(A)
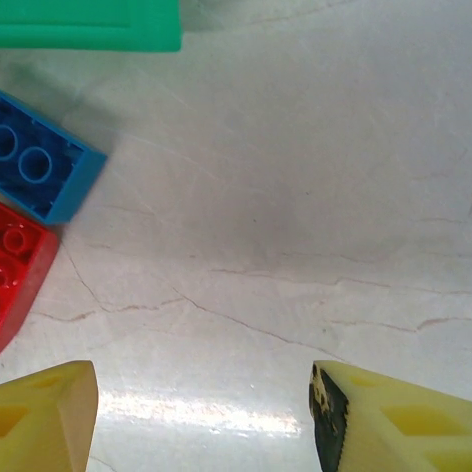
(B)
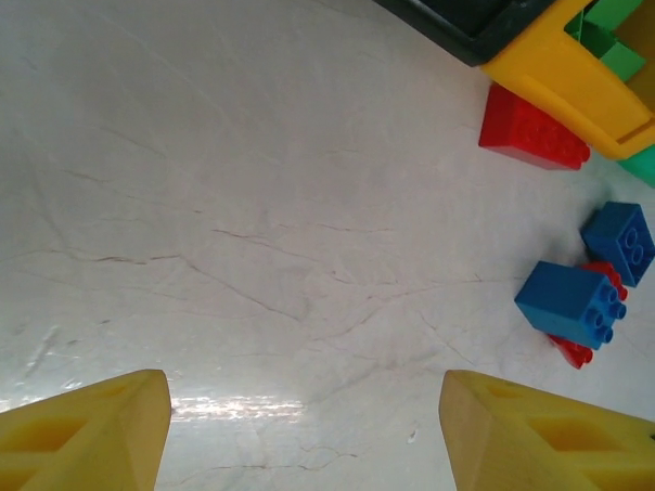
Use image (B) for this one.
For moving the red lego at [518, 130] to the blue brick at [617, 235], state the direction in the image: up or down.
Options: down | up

down

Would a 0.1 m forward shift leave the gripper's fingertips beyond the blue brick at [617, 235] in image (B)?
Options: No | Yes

No

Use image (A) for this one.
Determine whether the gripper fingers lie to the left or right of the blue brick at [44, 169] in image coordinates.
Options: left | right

right

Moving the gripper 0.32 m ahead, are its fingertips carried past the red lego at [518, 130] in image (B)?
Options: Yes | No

Yes

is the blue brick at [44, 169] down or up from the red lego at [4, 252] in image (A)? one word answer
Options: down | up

up

